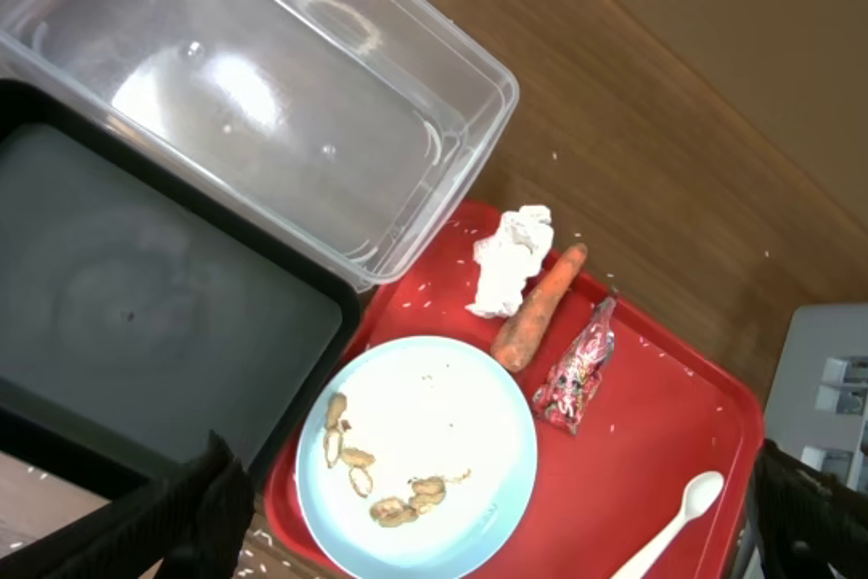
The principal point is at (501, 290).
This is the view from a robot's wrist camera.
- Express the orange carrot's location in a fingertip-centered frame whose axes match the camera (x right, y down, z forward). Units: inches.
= [0.6, 0.2, 12.8]
